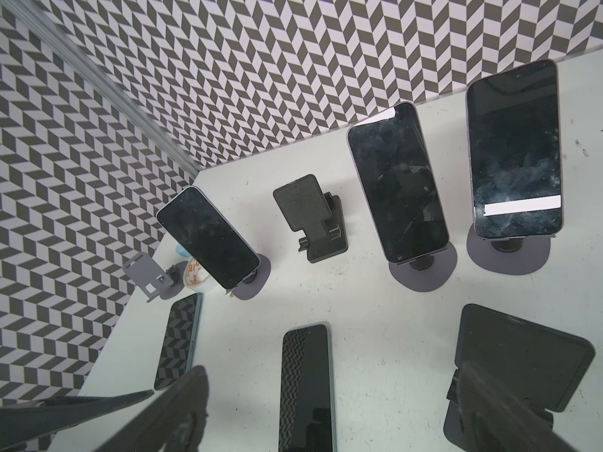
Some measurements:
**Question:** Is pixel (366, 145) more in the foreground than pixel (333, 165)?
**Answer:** Yes

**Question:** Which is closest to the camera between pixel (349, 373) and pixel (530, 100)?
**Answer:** Pixel (530, 100)

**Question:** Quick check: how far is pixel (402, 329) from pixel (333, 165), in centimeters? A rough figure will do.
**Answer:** Approx. 33cm

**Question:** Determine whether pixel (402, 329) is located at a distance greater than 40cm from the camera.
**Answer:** No

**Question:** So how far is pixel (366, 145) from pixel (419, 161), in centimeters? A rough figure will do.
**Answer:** Approx. 5cm

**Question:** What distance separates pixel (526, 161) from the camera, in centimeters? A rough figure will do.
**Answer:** Approx. 21cm

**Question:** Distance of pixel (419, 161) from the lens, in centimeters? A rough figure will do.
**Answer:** Approx. 24cm

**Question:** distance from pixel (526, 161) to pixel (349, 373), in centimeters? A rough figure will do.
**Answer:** Approx. 28cm

